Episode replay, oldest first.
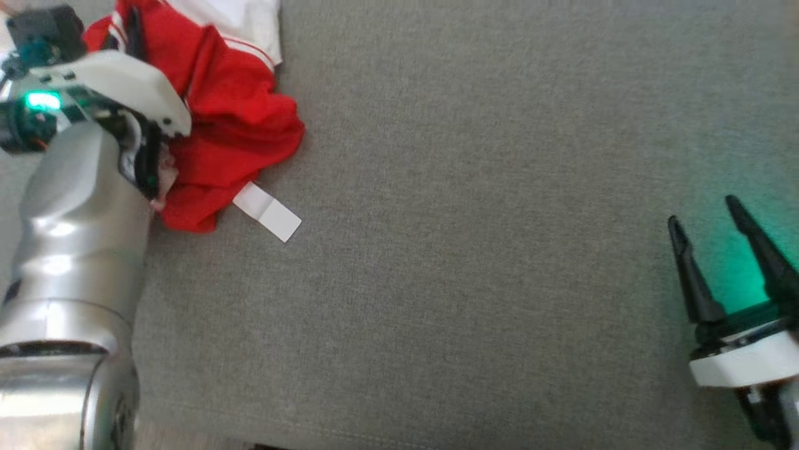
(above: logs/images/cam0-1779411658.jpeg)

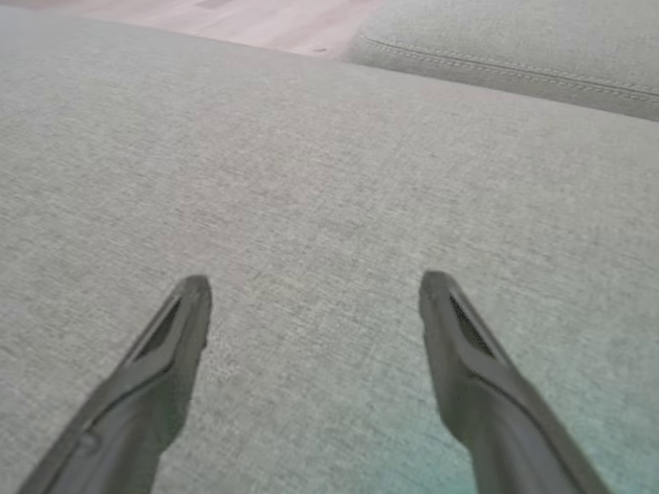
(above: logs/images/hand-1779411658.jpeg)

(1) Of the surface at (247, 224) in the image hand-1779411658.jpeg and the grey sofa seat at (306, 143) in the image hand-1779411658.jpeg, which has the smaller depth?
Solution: the surface at (247, 224) in the image hand-1779411658.jpeg
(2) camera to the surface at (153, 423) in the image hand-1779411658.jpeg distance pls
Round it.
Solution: 8cm
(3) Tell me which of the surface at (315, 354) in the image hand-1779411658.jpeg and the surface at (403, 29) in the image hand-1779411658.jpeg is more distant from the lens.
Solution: the surface at (403, 29) in the image hand-1779411658.jpeg
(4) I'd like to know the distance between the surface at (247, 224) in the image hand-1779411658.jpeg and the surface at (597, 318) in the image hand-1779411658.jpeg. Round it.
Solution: 11cm
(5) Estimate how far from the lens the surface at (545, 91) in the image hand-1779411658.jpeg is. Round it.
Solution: 42cm
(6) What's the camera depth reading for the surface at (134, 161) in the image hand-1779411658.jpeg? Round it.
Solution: 20cm
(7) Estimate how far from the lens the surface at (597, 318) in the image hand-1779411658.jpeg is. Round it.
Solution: 15cm
